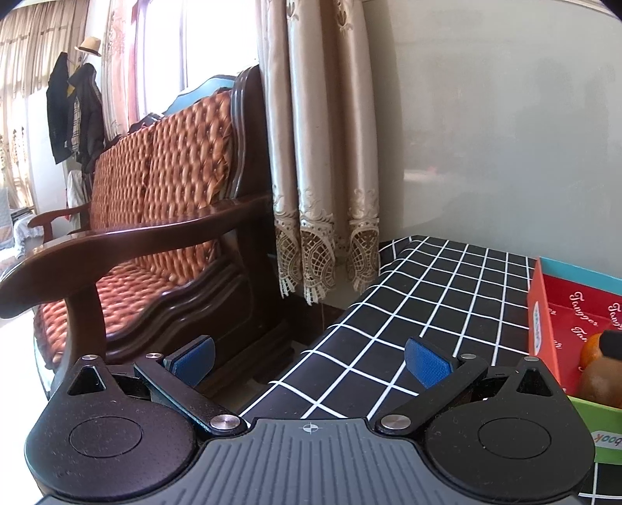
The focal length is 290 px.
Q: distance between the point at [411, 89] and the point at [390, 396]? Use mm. They're about 541 mm apart.
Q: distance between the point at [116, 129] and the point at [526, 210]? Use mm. They're about 1863 mm apart.
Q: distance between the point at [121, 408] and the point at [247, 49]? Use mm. They're about 1027 mm apart.
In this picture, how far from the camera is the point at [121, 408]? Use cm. It's about 6 cm away.
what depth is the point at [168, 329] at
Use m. Estimated at 0.52 m.
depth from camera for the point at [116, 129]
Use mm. Roughly 1256 mm.
